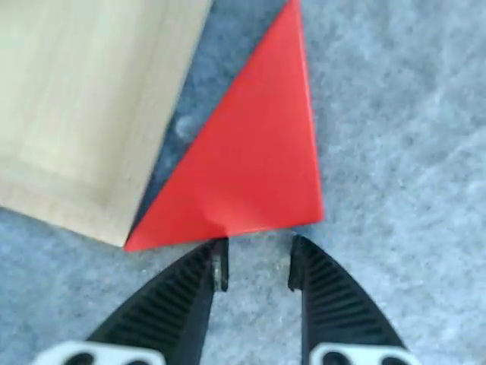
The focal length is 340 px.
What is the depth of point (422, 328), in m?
0.135
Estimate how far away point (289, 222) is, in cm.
11.5
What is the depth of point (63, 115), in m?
0.109
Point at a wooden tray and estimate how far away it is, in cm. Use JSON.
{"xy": [93, 70], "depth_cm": 10.5}
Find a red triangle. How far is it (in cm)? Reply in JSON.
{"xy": [247, 175], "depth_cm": 10.7}
